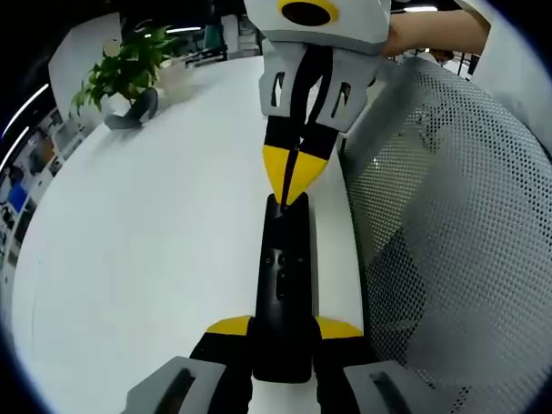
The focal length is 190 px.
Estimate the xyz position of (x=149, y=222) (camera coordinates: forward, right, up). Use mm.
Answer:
(192, -150, -15)

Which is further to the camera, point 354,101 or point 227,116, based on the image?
point 227,116

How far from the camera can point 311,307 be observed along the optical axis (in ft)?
0.364

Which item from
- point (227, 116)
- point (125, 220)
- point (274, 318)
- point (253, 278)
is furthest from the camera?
point (227, 116)

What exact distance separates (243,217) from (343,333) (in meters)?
0.138

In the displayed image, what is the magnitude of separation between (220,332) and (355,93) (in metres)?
0.161

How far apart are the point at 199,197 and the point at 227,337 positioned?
16.5 centimetres

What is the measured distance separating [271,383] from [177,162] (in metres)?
0.289

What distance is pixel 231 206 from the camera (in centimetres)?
19.7

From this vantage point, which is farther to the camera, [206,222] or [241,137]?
[241,137]

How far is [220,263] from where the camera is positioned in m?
0.158

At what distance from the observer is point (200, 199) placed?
0.675 feet

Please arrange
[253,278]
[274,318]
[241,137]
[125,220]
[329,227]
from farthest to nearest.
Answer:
[241,137], [125,220], [329,227], [253,278], [274,318]

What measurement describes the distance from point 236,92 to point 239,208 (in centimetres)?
40.2

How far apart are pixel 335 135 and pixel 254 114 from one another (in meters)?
0.256

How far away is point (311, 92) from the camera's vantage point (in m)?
0.403

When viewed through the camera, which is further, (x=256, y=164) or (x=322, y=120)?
(x=256, y=164)

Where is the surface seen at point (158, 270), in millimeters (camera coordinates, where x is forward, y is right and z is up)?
(155, -116, -59)

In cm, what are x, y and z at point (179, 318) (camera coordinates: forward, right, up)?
(12.8, -8.3, -9.1)

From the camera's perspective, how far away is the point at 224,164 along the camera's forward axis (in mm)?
241

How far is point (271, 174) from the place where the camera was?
0.492 feet

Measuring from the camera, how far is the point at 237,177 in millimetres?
222

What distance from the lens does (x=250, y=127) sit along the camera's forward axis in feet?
0.974
